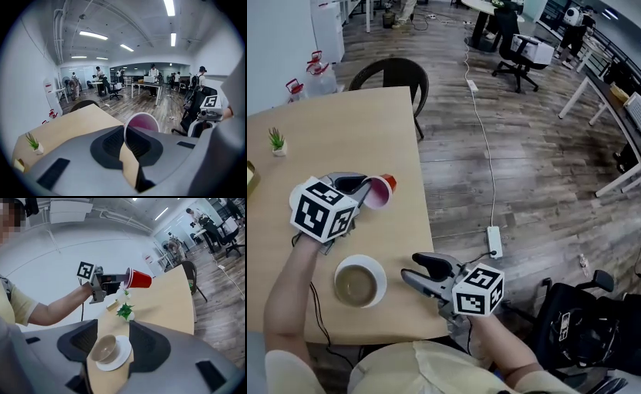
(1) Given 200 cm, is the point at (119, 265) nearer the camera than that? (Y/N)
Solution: Y.
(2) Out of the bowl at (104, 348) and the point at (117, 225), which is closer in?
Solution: The bowl at (104, 348).
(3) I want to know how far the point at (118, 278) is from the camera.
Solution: 23 cm.
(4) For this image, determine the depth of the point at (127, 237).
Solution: 227 cm.
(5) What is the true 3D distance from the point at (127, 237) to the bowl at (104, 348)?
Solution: 333 cm.
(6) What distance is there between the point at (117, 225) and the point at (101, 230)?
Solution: 123 cm.
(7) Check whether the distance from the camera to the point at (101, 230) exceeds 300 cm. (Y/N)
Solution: N.
